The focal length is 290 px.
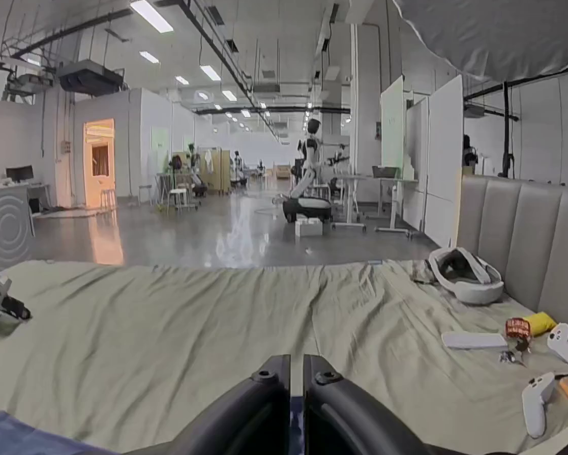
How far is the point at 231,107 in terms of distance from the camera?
6.895m

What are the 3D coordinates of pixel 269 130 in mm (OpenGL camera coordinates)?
(-370, 2371, -6807)

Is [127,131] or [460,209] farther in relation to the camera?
[127,131]

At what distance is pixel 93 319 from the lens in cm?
61.0

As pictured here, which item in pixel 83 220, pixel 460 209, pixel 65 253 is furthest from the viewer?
pixel 83 220

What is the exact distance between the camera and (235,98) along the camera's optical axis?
7.011 m

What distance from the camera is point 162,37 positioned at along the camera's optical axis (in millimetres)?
5505

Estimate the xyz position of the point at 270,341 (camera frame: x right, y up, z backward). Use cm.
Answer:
(-2.9, -23.6, -57.1)

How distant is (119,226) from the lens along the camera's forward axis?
14.190ft

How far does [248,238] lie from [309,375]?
348.9 cm

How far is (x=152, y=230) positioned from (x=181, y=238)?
0.770m

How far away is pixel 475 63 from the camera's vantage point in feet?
2.874

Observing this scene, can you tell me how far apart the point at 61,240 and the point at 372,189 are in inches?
207.61

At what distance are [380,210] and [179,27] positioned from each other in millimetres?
5727

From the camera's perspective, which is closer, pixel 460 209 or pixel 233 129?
pixel 460 209

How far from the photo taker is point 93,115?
5.984 meters

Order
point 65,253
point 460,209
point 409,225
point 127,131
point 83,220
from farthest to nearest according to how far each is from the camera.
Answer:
point 127,131 > point 83,220 > point 409,225 > point 65,253 > point 460,209

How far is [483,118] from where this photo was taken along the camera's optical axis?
6686 mm

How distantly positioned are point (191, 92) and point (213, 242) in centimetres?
548.6

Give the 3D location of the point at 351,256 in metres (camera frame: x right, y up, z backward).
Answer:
(0.650, -0.277, -2.746)

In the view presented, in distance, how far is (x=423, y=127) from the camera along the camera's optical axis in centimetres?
322.3

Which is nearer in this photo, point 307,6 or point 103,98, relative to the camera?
point 307,6

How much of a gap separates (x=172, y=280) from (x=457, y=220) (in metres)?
1.057
